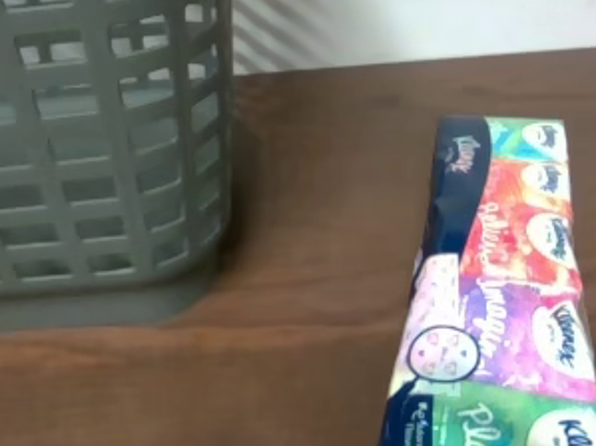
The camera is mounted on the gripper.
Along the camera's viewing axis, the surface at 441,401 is 236 millimeters out.
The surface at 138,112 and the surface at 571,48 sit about 503 millimeters from each other.
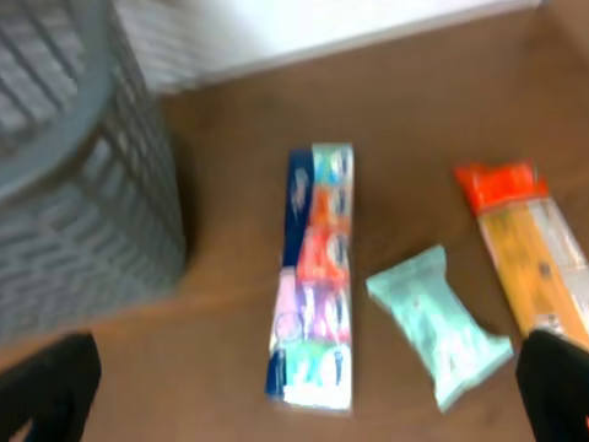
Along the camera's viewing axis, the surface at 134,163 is 291 millimeters out.
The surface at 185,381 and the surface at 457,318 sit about 271 millimeters from each other.
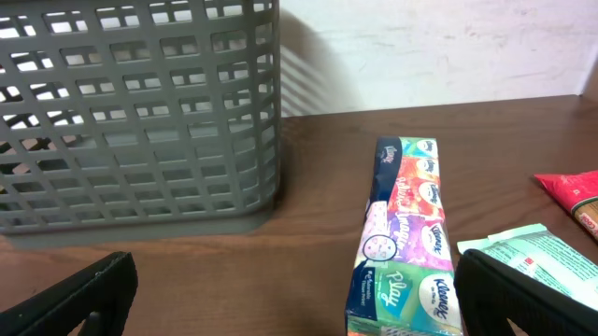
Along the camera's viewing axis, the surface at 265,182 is 315 millimeters out.
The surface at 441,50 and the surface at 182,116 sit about 511 millimeters from each other.
